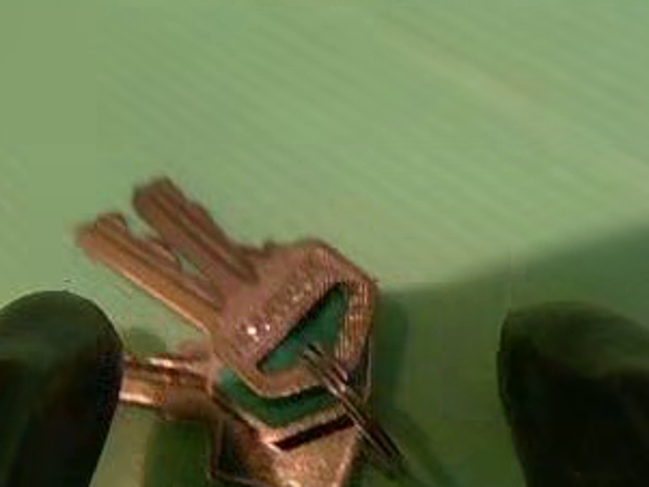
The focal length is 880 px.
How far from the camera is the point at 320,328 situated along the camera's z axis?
11.6 cm

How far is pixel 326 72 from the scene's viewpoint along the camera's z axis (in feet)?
0.444

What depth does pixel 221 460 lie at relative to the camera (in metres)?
0.111

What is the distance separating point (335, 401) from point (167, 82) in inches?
2.33

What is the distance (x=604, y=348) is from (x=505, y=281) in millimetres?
30

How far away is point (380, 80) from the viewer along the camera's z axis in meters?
0.133

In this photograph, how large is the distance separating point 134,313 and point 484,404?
0.160 ft

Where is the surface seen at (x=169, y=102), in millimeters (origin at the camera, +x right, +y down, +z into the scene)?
(-25, -22, 138)

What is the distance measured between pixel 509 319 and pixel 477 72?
0.044 meters

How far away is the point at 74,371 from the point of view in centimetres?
8.3

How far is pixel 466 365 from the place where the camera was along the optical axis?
0.361ft

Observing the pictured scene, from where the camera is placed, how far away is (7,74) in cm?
14.7

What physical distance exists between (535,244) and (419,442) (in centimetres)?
3.1

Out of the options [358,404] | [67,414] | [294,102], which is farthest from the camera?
[294,102]

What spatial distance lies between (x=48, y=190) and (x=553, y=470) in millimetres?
85

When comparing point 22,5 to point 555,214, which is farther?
point 22,5

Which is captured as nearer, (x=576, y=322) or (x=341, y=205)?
(x=576, y=322)

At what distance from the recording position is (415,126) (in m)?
0.129

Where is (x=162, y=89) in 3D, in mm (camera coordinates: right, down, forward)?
(-26, -25, 139)

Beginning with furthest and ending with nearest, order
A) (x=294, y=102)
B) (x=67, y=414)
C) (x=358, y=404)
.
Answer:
(x=294, y=102) > (x=358, y=404) > (x=67, y=414)

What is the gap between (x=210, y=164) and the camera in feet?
0.425

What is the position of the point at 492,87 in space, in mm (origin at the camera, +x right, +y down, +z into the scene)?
(24, -22, 130)

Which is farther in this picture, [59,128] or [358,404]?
[59,128]
